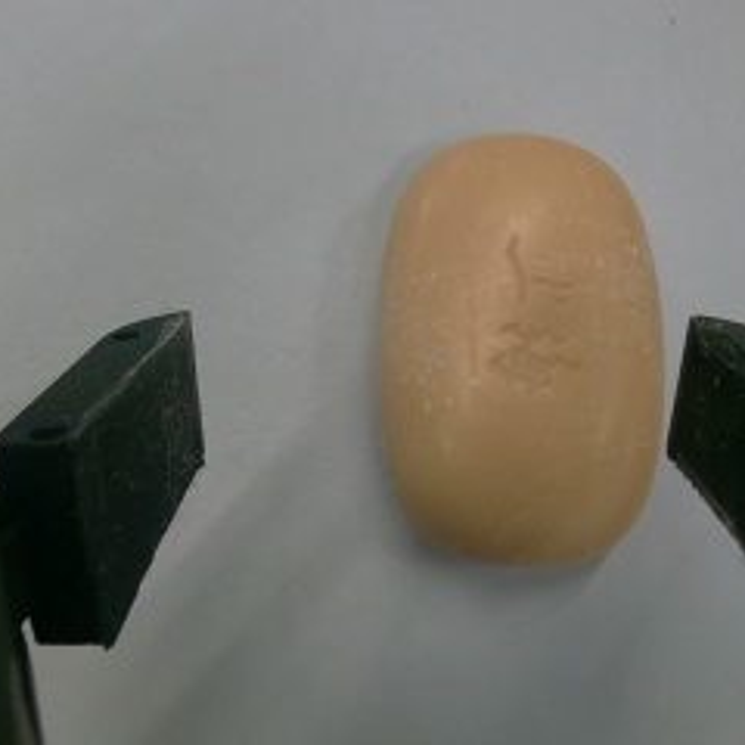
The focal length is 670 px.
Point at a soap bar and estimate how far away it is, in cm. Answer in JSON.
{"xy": [519, 352], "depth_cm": 12.8}
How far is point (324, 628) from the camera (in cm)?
13.8
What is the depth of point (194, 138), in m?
0.164
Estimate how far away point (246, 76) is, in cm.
16.9
